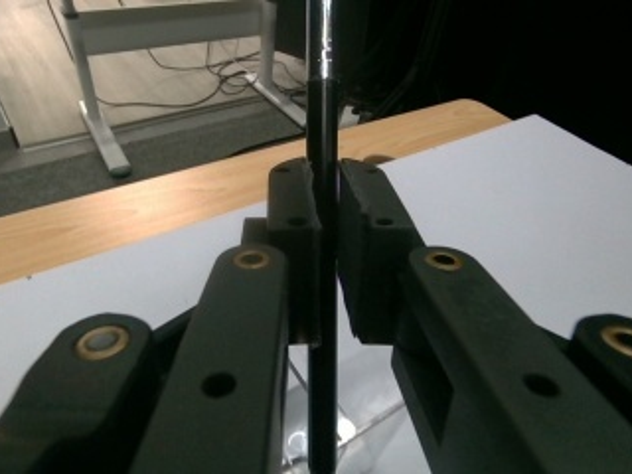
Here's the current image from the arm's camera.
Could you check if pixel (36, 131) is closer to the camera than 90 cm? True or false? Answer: False.
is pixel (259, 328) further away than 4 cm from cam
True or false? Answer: True.
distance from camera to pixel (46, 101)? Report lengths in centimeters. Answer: It's about 162.3 cm away.
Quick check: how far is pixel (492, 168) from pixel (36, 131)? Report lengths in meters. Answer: approx 1.581 m
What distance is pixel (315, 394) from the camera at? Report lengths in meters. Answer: The depth is 0.104 m.
